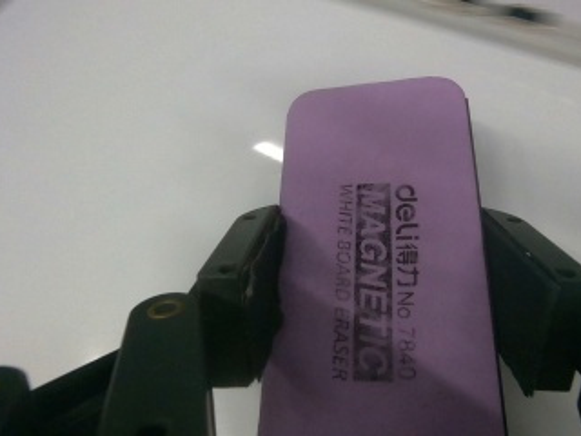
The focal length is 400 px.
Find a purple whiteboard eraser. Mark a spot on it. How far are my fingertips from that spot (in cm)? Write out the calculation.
Where the fingertips would meet: pixel (368, 240), depth: about 11.2 cm
Purple whiteboard eraser: pixel (382, 367), depth: about 7.6 cm
Ahead = object depth - fingertip depth = 7.6 - 11.2 = -3.6 cm
Right of the fingertips: about 0.0 cm
Down from the fingertips: about 2.3 cm
Total distance = sqrt(ahead^2 + right^2 + down^2) = sqrt((-3.6)^2 + 0.0^2 + 2.3^2) = 4.3 cm
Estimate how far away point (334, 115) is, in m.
0.096
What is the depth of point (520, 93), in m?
0.138
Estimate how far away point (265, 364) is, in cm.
8.1
